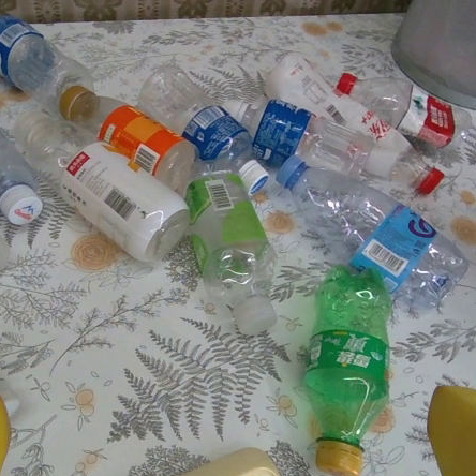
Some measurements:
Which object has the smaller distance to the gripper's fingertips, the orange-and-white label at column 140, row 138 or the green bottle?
green bottle
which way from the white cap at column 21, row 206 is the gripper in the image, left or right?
right
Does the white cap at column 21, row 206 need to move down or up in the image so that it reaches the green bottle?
down
